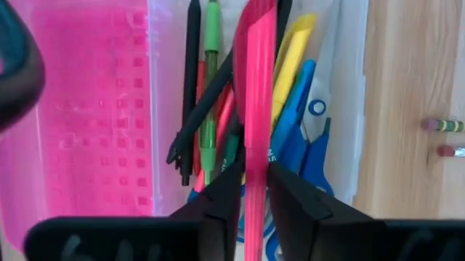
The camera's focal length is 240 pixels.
1. My fingers vs the green marker @ x=207, y=138: how far apart, left to right?
That's 3 centimeters to the left.
